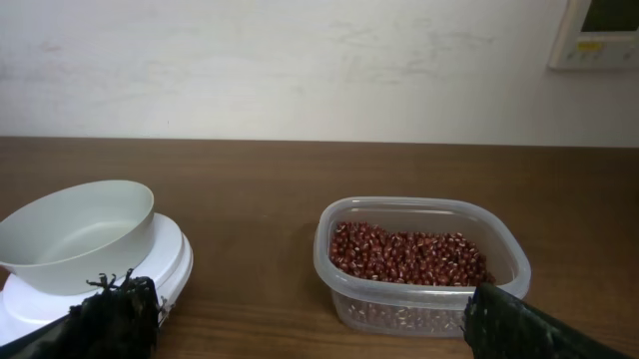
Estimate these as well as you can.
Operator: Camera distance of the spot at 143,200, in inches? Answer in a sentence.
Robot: The distance from the camera to the spot at 143,200 is 12.4 inches.
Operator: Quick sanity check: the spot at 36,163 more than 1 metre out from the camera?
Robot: No.
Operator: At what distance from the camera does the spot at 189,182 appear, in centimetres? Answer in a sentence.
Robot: The distance between the lens and the spot at 189,182 is 49.7 centimetres.
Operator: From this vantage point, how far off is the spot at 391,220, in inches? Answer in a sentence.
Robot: The spot at 391,220 is at a depth of 12.5 inches.
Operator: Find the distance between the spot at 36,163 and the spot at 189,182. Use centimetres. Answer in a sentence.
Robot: The vector from the spot at 36,163 to the spot at 189,182 has a length of 30.4 centimetres.
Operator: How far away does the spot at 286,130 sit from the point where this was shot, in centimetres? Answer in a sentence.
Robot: From the lens, the spot at 286,130 is about 62.9 centimetres away.
